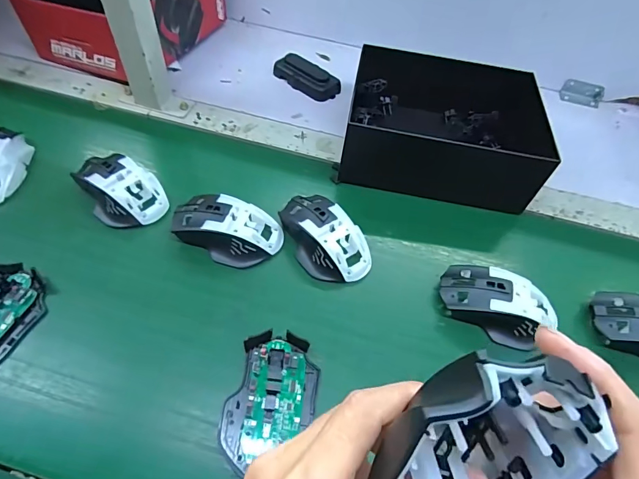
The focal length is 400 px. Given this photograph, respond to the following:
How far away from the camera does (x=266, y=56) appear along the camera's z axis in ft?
2.136

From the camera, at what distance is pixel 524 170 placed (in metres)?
0.466

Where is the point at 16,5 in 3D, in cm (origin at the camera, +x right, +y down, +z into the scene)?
(-39.5, -30.6, 51.9)

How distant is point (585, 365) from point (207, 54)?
2.138ft

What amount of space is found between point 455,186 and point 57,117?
52.7 centimetres

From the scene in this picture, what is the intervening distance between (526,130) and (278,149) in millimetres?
311

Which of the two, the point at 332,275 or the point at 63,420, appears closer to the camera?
the point at 63,420

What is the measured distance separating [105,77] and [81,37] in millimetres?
54

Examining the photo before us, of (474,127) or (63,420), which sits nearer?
(63,420)

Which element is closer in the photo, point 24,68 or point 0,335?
point 0,335

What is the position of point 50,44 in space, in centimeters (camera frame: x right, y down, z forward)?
(-37.6, -27.2, 55.5)

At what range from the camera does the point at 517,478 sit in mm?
157

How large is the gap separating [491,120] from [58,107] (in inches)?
23.38

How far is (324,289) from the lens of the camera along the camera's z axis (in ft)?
1.323

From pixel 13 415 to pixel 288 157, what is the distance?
37.9 centimetres

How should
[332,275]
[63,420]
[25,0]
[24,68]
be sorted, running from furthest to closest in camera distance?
[24,68]
[25,0]
[332,275]
[63,420]

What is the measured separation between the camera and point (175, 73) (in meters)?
0.594

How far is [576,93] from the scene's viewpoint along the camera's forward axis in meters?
0.657

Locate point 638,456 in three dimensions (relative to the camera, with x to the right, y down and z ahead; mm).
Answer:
(108, 73, 137)

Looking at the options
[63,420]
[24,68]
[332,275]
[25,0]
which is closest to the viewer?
[63,420]

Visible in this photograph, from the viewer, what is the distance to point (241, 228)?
1.333 feet

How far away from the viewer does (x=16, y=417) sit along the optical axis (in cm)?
31.5

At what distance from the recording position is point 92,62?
1.812 feet
